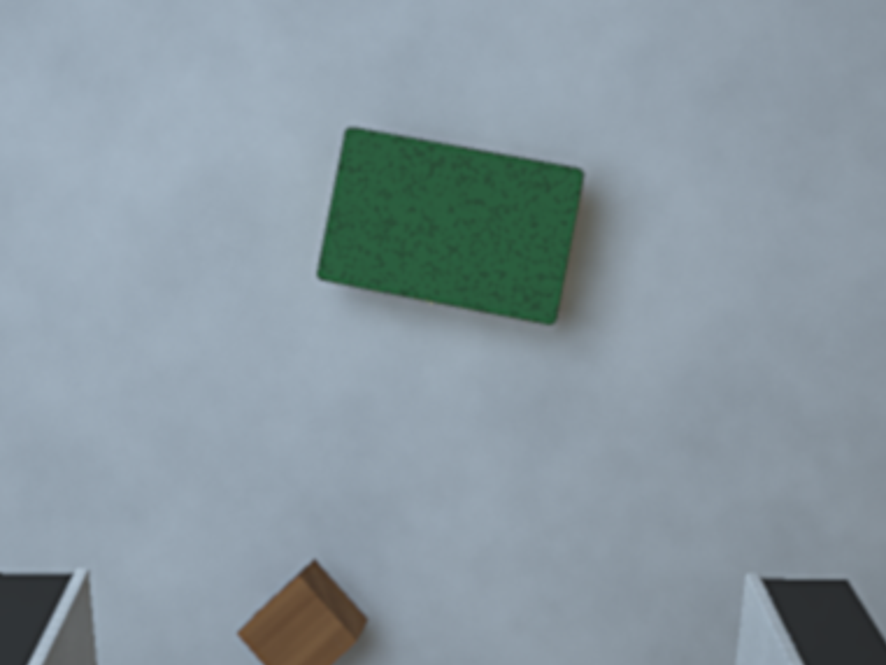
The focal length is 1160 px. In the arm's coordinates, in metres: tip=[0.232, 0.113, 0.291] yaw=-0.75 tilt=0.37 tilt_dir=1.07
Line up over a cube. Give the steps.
Cube: pixel (303, 628)
Going straight down, the gripper lands at: (483, 441)
Gap right in the image ≈ -0.065 m
Gap up in the image ≈ -0.067 m
Image right, in the arm's axes = (cos(yaw), sin(yaw)) = (cos(-0.75), sin(-0.75)) = (0.732, -0.682)
Image up, in the arm's axes = (-sin(yaw), cos(yaw)) = (0.682, 0.732)
Move = gap right * image right + gap up * image up = -0.065 * (0.732, -0.682) + (-0.067) * (0.682, 0.732) = (-0.093, -0.005) m
Goal = tip + move = (0.232, 0.113) + (-0.093, -0.005) = (0.139, 0.108) m
Distance to move = sqrt((-0.093)^2 + (-0.005)^2) = 0.093 m
Lined up to begin with (within 0.02 m)? 0.093 >= 0.02, so no
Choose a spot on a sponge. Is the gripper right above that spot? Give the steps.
Sponge: pixel (449, 224)
Going straight down, the gripper lands at: (483, 441)
Gap right in the image ≈ -0.012 m
Gap up in the image ≈ 0.083 m
Image right, in the arm's axes = (cos(yaw), sin(yaw)) = (cos(-0.75), sin(-0.75)) = (0.732, -0.682)
Image up, in the arm's axes = (-sin(yaw), cos(yaw)) = (0.682, 0.732)
Move = gap right * image right + gap up * image up = -0.012 * (0.732, -0.682) + 0.083 * (0.682, 0.732) = (0.048, 0.069) m
Goal = tip + move = (0.232, 0.113) + (0.048, 0.069) = (0.280, 0.182) m
Distance to move = sqrt(0.048^2 + 0.069^2) = 0.084 m
Lined up (within 0.02 m)? 0.084 >= 0.02, so no
